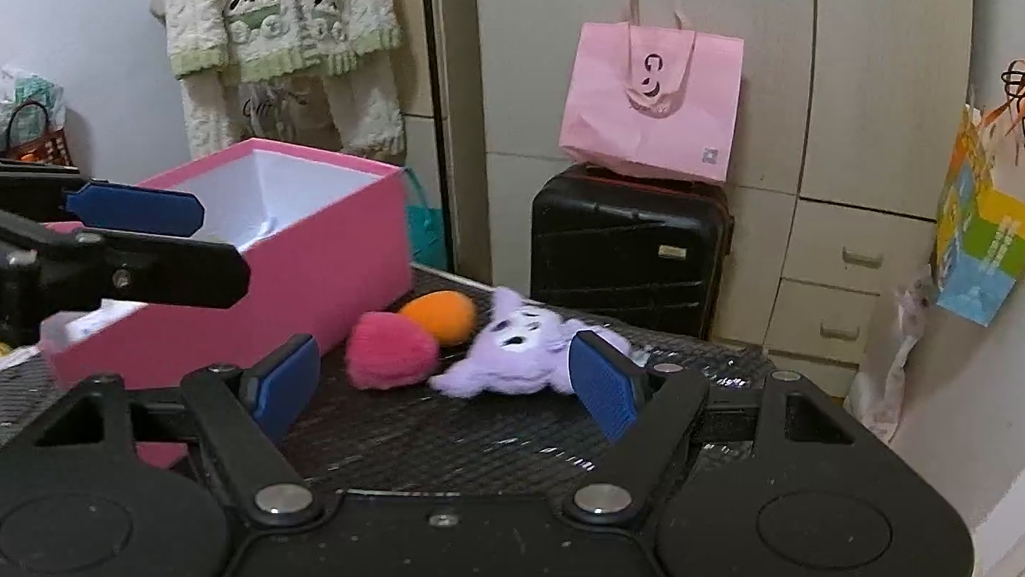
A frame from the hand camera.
(1) Suppose the planner mirrors the frame horizontally. Which side, left or right, holds the pink box seen at (314, 220)?
Solution: Right
(2) Suppose the image is cut down the middle and the two halves trade places. Would the part of the pink box seen at (314, 220) then sit in the left-hand half?
Solution: No
